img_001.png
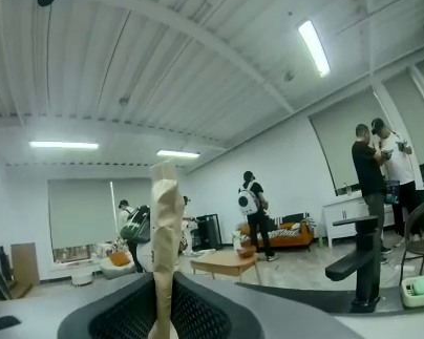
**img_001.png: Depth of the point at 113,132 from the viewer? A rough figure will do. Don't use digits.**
two hundred forty centimetres

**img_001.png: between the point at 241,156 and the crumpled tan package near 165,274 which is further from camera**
the point at 241,156

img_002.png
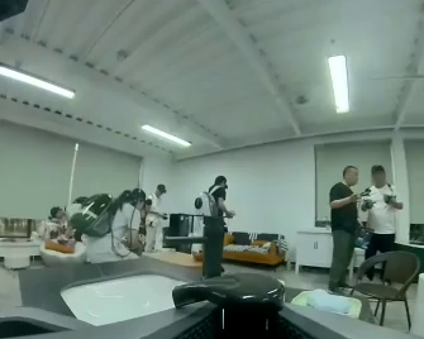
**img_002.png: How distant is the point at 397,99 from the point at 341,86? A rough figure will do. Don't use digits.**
one hundred twenty-nine centimetres

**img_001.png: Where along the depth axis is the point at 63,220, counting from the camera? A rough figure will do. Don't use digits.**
two hundred fifty-six centimetres

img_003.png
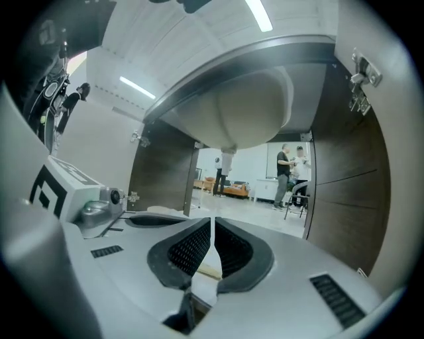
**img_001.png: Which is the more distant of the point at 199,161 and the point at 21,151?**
the point at 199,161

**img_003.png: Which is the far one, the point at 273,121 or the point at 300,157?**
the point at 300,157

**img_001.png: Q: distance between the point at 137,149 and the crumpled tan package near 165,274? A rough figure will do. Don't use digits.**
three hundred ninety centimetres

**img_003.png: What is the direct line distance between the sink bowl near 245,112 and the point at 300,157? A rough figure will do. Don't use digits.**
two hundred ninety centimetres

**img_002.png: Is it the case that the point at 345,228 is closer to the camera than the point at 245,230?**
yep

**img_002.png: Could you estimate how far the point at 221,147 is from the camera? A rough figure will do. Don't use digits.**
four hundred sixty-four centimetres

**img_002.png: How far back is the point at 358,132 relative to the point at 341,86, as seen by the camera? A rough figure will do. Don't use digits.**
one hundred twenty centimetres

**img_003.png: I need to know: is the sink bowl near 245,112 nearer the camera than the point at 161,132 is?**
yep

